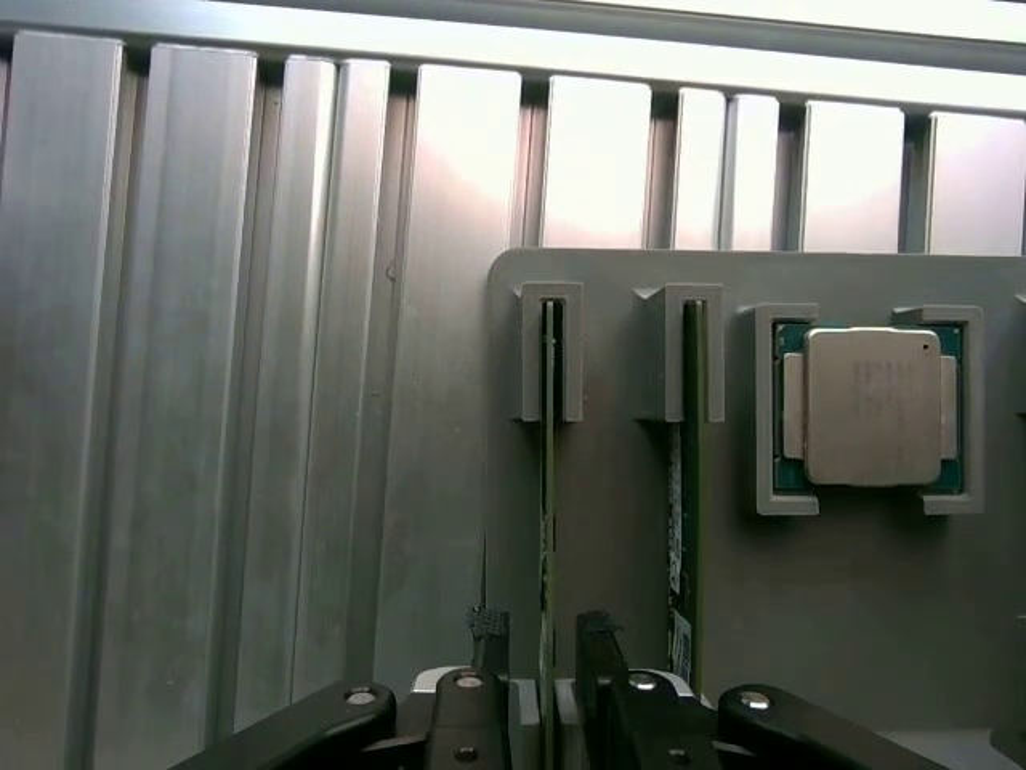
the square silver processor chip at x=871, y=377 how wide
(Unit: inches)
Around 1.5 inches.
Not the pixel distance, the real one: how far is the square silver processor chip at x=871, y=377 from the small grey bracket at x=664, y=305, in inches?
Around 2.4 inches.
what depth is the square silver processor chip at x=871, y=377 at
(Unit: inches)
Around 6.7 inches.
